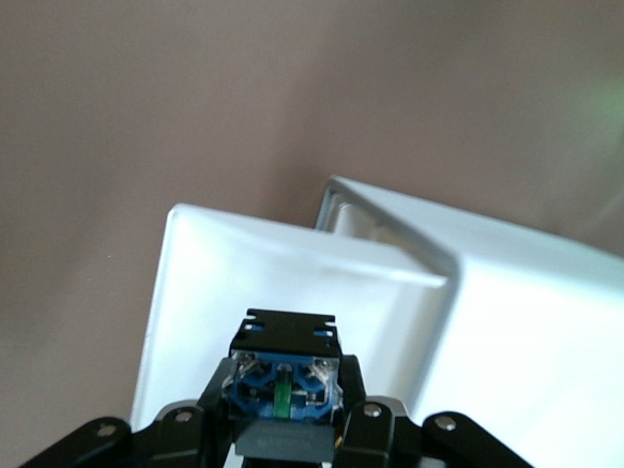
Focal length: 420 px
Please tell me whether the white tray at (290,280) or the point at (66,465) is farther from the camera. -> the white tray at (290,280)
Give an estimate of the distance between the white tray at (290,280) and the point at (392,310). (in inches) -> approx. 2.9 in
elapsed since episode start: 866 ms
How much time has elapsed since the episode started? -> 866 ms have elapsed since the episode started.
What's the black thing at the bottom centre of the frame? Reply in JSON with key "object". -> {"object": "robot gripper"}
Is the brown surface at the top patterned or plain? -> plain, no pattern
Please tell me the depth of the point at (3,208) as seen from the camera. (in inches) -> approx. 16.3 in
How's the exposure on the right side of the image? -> overexposed, washed out
